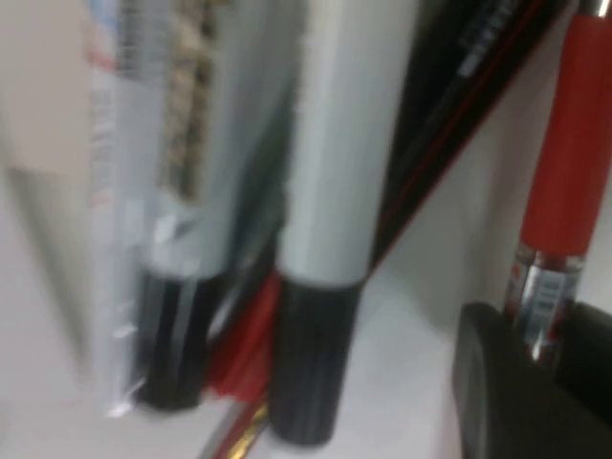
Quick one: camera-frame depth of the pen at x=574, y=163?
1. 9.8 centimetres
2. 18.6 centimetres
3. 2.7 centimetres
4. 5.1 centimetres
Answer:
1. 9.8 centimetres
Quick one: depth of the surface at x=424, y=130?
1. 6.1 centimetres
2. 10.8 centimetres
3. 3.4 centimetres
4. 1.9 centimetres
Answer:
2. 10.8 centimetres
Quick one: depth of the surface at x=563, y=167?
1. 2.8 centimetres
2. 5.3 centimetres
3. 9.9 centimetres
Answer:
3. 9.9 centimetres
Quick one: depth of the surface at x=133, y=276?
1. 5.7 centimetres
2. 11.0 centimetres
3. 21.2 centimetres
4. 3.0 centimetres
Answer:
2. 11.0 centimetres
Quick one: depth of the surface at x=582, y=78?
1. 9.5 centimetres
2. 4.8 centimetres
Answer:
1. 9.5 centimetres
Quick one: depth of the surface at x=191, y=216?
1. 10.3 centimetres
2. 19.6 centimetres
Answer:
1. 10.3 centimetres
